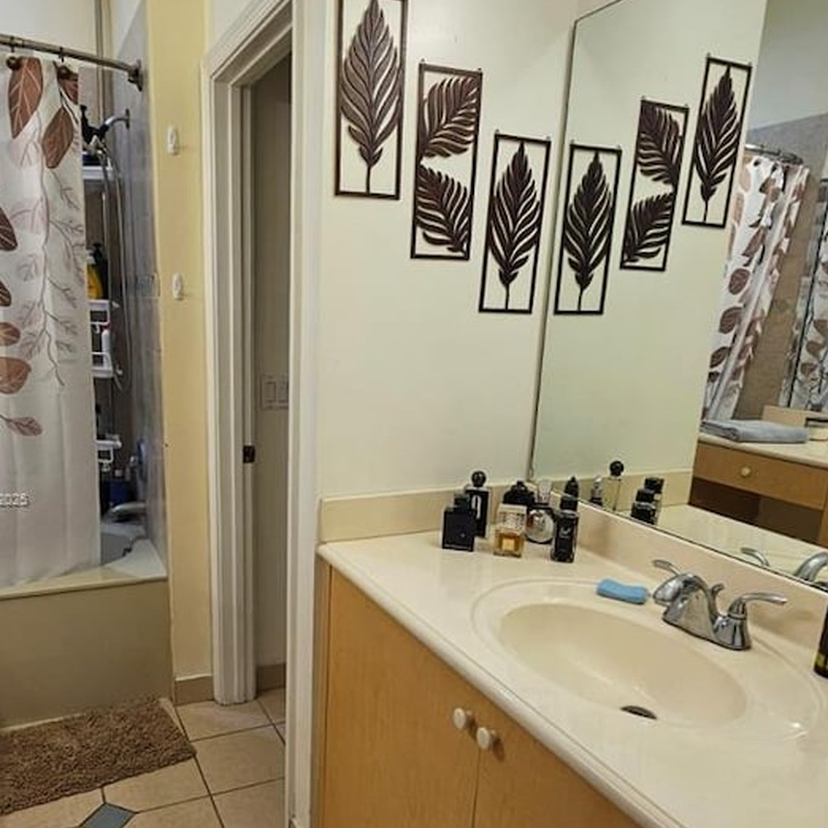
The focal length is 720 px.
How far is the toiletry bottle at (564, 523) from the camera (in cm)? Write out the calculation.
Opposite edges: (567, 491), (562, 563)
Physical size ≈ 15.3 cm
Size in pixels = √((567 − 562)² + (563 − 491)²) = 72 px
Depth = focal length × physical size / size in pixels = 720 × 15.3 / 72 = 153.0 cm
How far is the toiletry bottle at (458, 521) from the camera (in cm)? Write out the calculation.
Opposite edges: (463, 496), (458, 552)
Physical size ≈ 12.0 cm
Size in pixels = √((463 − 458)² + (552 − 496)²) = 56 px
Depth = focal length × physical size / size in pixels = 720 × 12.0 / 56 = 154.3 cm
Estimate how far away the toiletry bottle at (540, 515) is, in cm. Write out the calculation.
Opposite edges: (543, 485), (538, 546)
Physical size ≈ 13.6 cm
Size in pixels = √((543 − 538)² + (546 − 485)²) = 61 px
Depth = focal length × physical size / size in pixels = 720 × 13.6 / 61 = 160.5 cm
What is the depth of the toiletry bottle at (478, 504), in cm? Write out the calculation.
Opposite edges: (474, 470), (484, 540)
Physical size ≈ 15.7 cm
Size in pixels = √((484 − 474)² + (540 − 470)²) = 71 px
Depth = focal length × physical size / size in pixels = 720 × 15.7 / 71 = 159.2 cm
